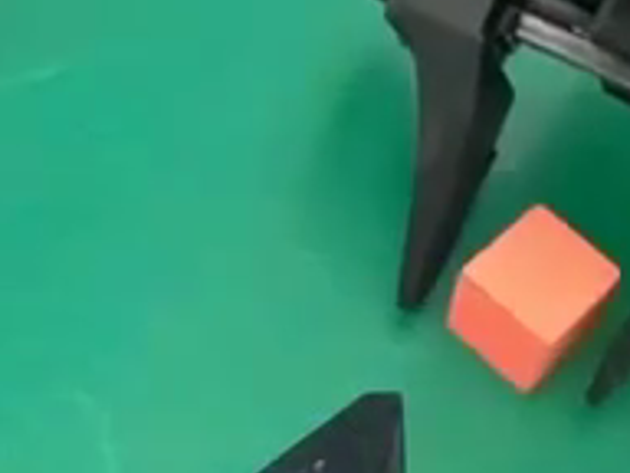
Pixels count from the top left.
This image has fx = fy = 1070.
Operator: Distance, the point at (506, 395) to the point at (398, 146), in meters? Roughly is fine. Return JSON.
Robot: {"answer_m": 0.08}
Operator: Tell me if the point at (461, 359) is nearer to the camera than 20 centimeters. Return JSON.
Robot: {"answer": false}
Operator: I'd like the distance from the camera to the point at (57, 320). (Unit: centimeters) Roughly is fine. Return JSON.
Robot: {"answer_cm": 29}
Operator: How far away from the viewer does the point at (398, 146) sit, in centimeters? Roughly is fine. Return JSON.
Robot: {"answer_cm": 32}
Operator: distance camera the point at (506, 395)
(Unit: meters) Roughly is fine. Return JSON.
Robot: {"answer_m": 0.28}
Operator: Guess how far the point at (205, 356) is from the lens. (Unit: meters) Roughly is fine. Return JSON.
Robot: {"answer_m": 0.28}
